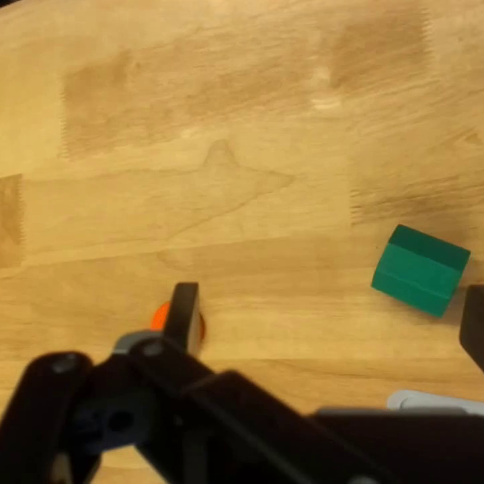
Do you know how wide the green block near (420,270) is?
3.9 centimetres
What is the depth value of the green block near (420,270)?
24.4 centimetres
